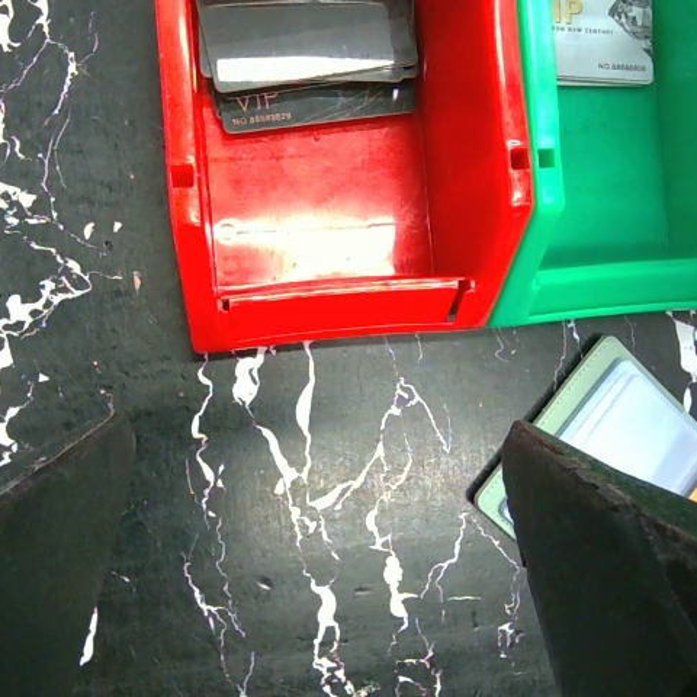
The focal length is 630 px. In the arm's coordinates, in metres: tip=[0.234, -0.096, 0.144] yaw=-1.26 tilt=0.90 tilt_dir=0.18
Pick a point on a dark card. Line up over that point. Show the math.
Dark card: at (254, 112)
Spot straight below the gripper: (267, 396)
Gap right in the image ≈ -0.007 m
Gap up in the image ≈ 0.121 m
Image right, in the arm's axes = (cos(yaw), sin(yaw)) = (cos(-1.26), sin(-1.26)) = (0.306, -0.952)
Image up, in the arm's axes = (-sin(yaw), cos(yaw)) = (0.952, 0.306)
Move = gap right × image right + gap up × image up = -0.007 × (0.306, -0.952) + 0.121 × (0.952, 0.306) = (0.113, 0.044) m
New position = tip + move = (0.234, -0.096) + (0.113, 0.044) = (0.347, -0.052) m
Length of the move = √(0.113² + 0.044²) = 0.121 m
Lined up before moving (within 0.02 m)? 0.121 ≥ 0.02, so no
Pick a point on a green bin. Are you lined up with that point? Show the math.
Green bin: at (686, 167)
Spot straight below the gripper: (267, 396)
Gap right in the image ≈ 0.190 m
Gap up in the image ≈ 0.106 m
Image right, in the arm's axes = (cos(yaw), sin(yaw)) = (cos(-1.26), sin(-1.26)) = (0.306, -0.952)
Image up, in the arm's axes = (-sin(yaw), cos(yaw)) = (0.952, 0.306)
Move = gap right × image right + gap up × image up = 0.190 × (0.306, -0.952) + 0.106 × (0.952, 0.306) = (0.159, -0.148) m
New position = tip + move = (0.234, -0.096) + (0.159, -0.148) = (0.393, -0.244) m
Length of the move = √(0.159² + (-0.148)²) = 0.217 m
Lined up (within 0.02 m)? 0.217 ≥ 0.02, so no
